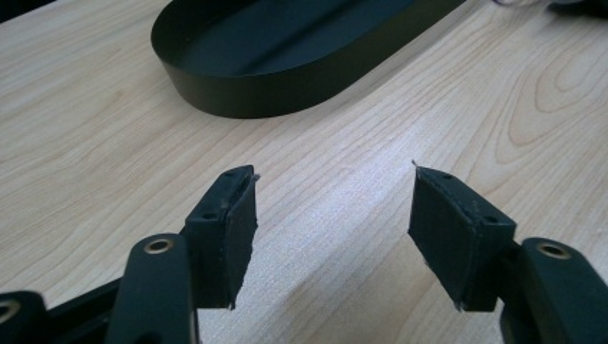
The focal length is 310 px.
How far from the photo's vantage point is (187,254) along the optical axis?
6.5cm

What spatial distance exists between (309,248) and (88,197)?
127mm

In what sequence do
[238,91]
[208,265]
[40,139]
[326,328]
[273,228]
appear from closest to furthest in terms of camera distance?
[208,265] → [326,328] → [273,228] → [238,91] → [40,139]

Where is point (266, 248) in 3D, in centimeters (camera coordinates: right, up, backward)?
(-1.7, -3.4, -13.9)

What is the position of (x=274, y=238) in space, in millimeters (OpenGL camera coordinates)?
(-13, -30, -141)

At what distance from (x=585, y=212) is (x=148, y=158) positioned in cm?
21.7

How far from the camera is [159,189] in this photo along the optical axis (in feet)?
0.546

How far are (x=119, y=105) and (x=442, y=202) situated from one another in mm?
221

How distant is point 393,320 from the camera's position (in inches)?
4.52

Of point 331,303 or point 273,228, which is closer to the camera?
point 331,303

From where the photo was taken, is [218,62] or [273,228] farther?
[218,62]

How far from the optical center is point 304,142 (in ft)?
0.568

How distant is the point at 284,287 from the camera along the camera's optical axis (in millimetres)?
127

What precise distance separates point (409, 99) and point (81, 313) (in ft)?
0.575

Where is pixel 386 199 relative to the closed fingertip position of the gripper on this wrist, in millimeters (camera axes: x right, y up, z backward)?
(29, -5, -31)

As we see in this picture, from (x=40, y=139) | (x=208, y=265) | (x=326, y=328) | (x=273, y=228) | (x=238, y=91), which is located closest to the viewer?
(x=208, y=265)

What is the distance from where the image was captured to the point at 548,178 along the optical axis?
0.140 metres

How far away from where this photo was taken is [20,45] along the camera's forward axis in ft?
0.972

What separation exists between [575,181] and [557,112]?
4.4 centimetres

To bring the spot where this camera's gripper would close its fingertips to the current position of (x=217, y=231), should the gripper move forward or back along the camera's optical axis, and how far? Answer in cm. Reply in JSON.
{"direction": "back", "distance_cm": 4.4}

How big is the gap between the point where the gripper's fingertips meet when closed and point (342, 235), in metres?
0.032

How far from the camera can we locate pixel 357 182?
0.153 m

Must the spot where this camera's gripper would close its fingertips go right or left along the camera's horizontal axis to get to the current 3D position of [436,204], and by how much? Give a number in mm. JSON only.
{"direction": "right", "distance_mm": 26}

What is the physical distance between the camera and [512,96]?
172 mm

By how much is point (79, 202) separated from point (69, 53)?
181 mm

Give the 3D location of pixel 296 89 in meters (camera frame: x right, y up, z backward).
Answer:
(-0.005, 0.047, -0.176)

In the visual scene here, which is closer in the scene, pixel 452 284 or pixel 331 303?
pixel 452 284
